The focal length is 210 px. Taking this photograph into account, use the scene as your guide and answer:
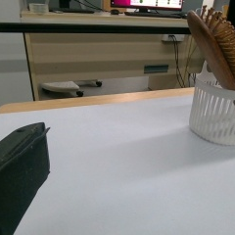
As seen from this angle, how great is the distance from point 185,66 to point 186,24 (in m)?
0.33

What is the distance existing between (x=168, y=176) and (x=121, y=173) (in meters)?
0.06

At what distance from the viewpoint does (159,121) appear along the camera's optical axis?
39.3 cm

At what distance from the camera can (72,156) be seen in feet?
0.97

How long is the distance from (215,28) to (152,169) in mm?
189

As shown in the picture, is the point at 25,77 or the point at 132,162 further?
the point at 25,77

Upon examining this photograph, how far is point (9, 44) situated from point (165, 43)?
1.03 m

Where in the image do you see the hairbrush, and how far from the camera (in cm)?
[216,46], 24.1 cm

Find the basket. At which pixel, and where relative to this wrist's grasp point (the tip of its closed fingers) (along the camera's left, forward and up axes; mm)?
(233,110), offset (-152, 182, 18)

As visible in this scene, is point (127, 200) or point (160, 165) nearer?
point (127, 200)

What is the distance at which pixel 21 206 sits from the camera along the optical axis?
72 millimetres

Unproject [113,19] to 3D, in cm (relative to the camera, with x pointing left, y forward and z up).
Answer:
(2.7, 133.9, 62.1)

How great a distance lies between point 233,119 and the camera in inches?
11.97

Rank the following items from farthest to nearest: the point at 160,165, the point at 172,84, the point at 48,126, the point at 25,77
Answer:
the point at 172,84
the point at 25,77
the point at 48,126
the point at 160,165

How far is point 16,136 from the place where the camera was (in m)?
0.08

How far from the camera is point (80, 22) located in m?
1.28

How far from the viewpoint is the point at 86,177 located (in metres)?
0.26

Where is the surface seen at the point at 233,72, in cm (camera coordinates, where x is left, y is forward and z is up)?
(-15.1, 26.9, 5.8)

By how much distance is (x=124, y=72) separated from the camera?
62.04 inches
